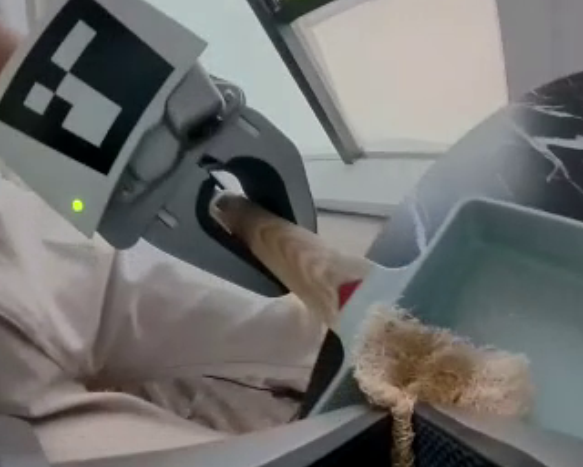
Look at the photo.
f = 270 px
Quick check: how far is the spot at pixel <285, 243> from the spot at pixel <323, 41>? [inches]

Roughly 49.6 in in a straight line.

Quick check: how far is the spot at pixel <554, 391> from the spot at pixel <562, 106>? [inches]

Roughly 9.9 in in a straight line.

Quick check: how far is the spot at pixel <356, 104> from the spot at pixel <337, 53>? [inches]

Roughly 10.3 in in a straight line.

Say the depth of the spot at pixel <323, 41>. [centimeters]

The depth is 111.1 cm.

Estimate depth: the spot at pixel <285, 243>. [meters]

Its depth is about 0.172 m.

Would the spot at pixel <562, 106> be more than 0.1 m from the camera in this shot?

yes

